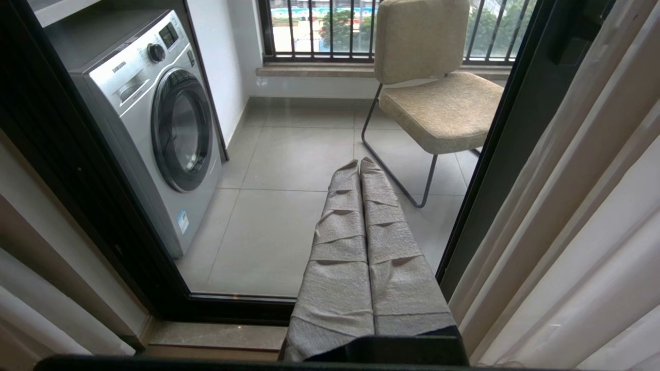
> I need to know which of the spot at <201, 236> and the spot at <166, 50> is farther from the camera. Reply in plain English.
Farther: the spot at <201, 236>
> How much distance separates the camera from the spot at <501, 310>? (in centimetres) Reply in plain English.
It's 56.1 centimeters away.
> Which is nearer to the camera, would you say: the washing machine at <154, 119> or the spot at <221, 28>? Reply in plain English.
It looks like the washing machine at <154, 119> is nearer.
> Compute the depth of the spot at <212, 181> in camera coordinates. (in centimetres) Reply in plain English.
It's roughly 142.7 centimeters from the lens.
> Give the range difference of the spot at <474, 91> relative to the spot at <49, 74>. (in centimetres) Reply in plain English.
The spot at <474, 91> sits 84.9 centimeters further back.
